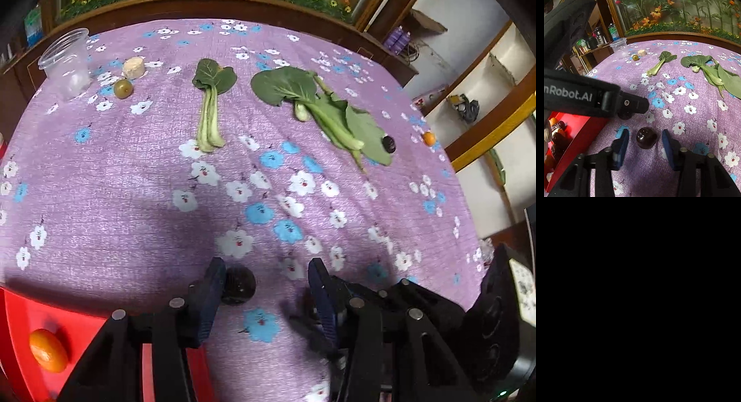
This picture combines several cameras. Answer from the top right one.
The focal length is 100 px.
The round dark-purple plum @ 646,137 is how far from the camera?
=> 10.8 cm
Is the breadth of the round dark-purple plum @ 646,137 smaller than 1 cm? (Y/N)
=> N
